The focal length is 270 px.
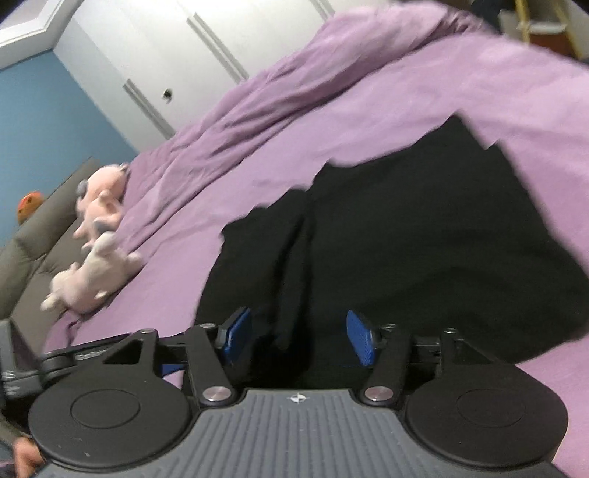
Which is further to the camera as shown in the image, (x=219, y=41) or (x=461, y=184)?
(x=219, y=41)

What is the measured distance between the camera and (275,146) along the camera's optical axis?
60.0cm

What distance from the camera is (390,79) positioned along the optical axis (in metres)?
0.490

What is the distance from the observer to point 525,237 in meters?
0.128

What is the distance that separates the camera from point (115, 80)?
5.208 ft

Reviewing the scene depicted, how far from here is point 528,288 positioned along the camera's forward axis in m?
0.111

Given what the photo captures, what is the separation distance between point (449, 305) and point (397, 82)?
1.626 ft

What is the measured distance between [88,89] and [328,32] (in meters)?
2.308

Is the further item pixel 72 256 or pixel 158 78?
pixel 158 78

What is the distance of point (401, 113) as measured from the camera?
13.77 inches

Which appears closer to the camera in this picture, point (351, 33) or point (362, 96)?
point (362, 96)

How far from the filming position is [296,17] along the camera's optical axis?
1.370 meters

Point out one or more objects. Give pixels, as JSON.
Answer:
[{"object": "grey pillow", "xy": [37, 239]}]

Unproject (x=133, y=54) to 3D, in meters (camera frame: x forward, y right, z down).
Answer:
(1.458, -1.291, -1.538)

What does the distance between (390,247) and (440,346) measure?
0.126 meters

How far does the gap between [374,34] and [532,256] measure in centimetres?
72.6

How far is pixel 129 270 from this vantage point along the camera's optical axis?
634mm

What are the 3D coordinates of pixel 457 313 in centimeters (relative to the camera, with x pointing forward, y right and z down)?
(13.4, 9.0, 3.6)
